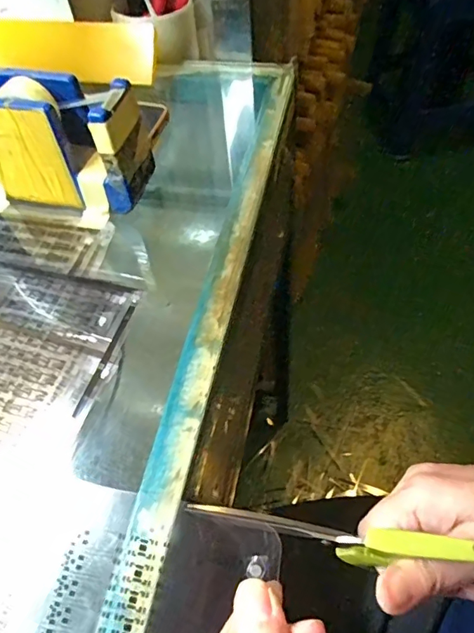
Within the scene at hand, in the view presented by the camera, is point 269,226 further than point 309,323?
No

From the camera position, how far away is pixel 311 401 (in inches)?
44.06

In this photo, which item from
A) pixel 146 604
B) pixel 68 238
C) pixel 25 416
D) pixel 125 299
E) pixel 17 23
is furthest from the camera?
pixel 17 23

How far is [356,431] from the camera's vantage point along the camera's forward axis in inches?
41.82

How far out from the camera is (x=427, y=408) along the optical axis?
3.567 ft

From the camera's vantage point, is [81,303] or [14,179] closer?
[81,303]

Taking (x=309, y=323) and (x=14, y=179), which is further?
(x=309, y=323)

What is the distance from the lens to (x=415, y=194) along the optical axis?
1.382 metres

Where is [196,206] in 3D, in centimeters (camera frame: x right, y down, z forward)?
(-5.2, -13.9, 63.1)

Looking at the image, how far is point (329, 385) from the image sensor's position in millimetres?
1148

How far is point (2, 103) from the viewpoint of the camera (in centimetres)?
32.8

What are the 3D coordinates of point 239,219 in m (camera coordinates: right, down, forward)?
(0.002, -0.072, 0.369)

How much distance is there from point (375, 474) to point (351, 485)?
58 millimetres

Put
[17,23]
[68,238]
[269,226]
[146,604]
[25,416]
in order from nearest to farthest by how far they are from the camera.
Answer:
1. [146,604]
2. [25,416]
3. [68,238]
4. [17,23]
5. [269,226]

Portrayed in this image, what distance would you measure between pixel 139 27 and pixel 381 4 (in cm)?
36.8

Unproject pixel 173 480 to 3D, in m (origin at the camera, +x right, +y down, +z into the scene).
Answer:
(-0.033, 0.087, 0.253)

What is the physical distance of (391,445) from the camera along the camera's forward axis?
1.038 metres

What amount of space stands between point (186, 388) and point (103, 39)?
383 millimetres

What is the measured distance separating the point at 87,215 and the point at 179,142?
0.287 metres

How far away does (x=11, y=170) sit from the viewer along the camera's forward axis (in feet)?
1.213

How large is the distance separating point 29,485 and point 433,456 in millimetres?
957

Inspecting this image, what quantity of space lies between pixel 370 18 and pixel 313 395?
734 millimetres

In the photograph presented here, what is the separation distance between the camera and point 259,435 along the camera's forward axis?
1.073 meters
